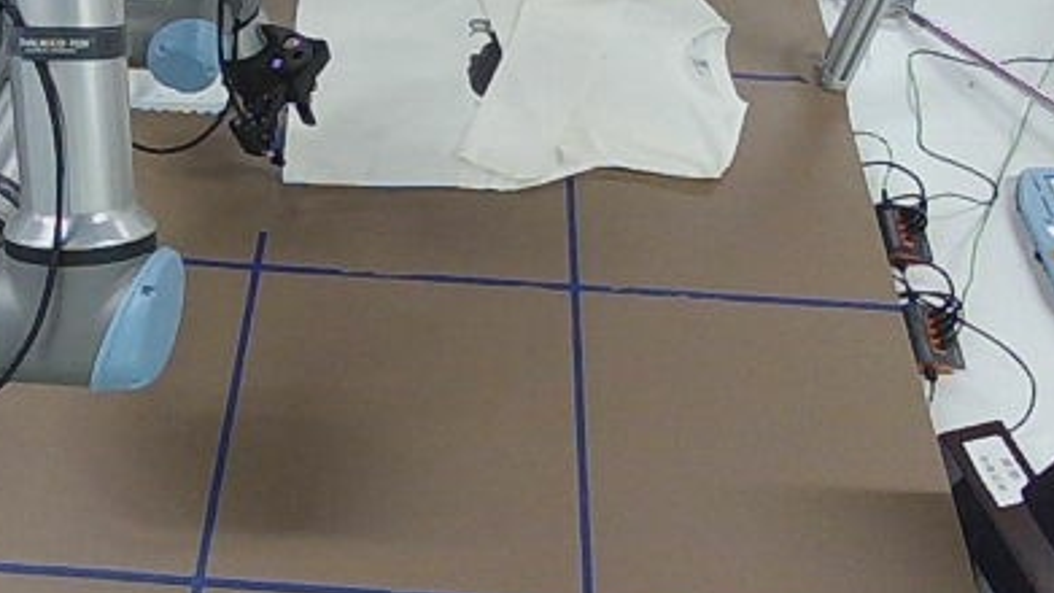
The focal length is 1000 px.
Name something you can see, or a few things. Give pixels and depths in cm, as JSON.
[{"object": "small orange-black electronics module", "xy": [904, 230], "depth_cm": 138.2}]
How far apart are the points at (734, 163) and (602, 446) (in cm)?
48.4
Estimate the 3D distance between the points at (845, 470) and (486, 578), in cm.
41.9
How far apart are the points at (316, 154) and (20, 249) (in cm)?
66.1
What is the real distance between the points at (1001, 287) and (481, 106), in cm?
75.4
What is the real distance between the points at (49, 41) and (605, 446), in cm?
72.5
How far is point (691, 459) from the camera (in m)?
1.104
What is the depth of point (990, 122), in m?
1.558
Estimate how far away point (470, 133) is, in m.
1.386
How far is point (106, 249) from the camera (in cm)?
73.9
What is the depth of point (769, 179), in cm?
134.7
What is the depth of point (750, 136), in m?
1.391
